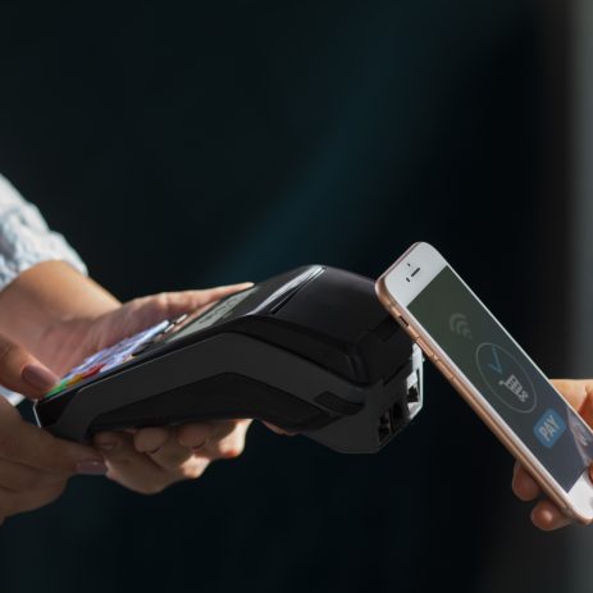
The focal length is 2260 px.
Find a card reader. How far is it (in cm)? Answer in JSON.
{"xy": [258, 368], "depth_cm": 97.9}
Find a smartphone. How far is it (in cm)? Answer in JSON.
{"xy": [493, 377], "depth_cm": 95.6}
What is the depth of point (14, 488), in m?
1.03
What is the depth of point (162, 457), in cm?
105.8
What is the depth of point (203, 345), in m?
0.99
